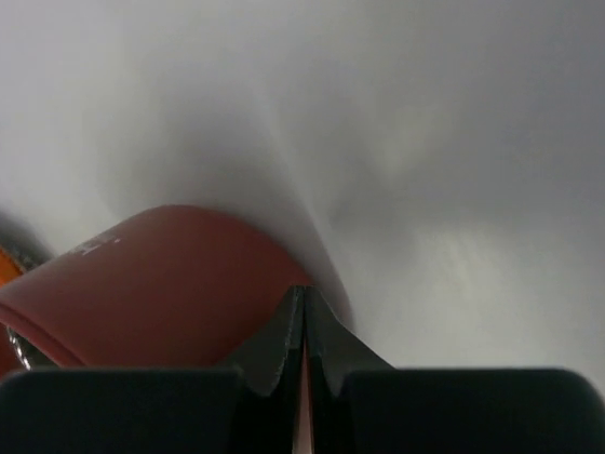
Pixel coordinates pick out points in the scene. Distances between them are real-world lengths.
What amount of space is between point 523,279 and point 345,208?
6.6 centimetres

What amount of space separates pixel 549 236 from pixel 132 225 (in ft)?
0.521

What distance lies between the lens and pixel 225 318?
5.97 inches

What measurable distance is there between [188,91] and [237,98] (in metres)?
0.026

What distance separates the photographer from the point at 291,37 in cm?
14.0

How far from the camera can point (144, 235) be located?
173 millimetres

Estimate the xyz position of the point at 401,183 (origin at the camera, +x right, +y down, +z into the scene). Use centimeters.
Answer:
(3.4, -1.5, 14.4)

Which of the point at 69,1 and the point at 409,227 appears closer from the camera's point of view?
the point at 409,227

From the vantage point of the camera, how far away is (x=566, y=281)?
0.128 metres

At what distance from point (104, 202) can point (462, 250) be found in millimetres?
213

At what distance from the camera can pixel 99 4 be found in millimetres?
181

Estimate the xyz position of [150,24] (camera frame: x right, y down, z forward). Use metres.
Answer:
(-0.061, -0.081, 0.171)

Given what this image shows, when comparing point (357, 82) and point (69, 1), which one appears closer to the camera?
point (357, 82)

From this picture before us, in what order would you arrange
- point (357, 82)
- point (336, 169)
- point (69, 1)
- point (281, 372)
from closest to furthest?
point (281, 372) < point (357, 82) < point (336, 169) < point (69, 1)

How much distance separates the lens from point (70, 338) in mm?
127

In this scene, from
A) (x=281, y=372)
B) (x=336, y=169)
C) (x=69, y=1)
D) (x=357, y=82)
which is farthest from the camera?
(x=69, y=1)

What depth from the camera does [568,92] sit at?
0.106 metres

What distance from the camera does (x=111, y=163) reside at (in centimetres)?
23.5

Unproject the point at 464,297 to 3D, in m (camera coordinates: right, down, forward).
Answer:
(0.059, 0.026, 0.152)

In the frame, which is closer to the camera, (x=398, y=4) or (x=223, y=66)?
(x=398, y=4)

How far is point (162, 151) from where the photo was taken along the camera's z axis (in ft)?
0.676

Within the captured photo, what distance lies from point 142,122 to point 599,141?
18.3 cm
